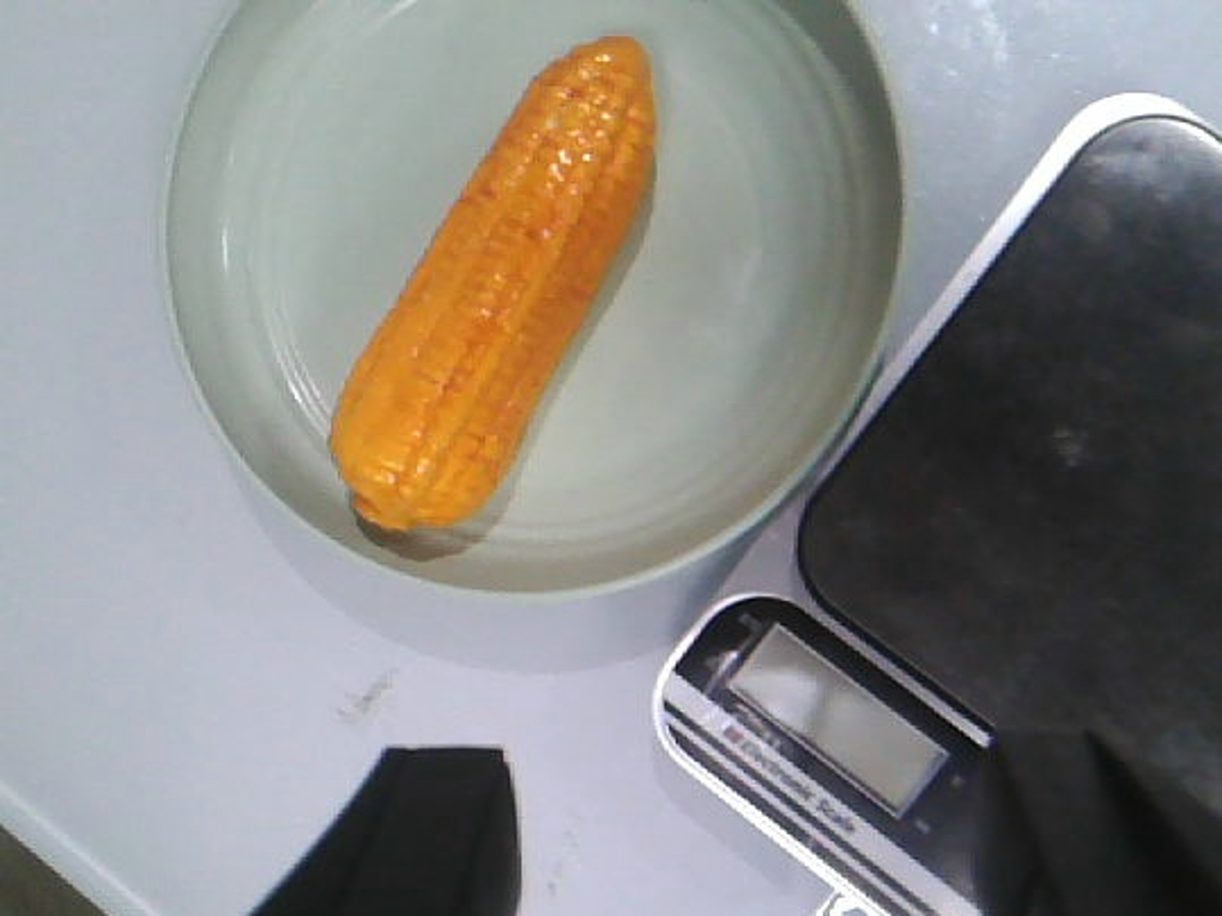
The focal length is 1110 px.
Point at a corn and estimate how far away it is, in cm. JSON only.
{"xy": [499, 286], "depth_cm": 27.1}
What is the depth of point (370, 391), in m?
0.272
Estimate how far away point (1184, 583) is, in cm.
25.8
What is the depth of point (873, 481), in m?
0.265
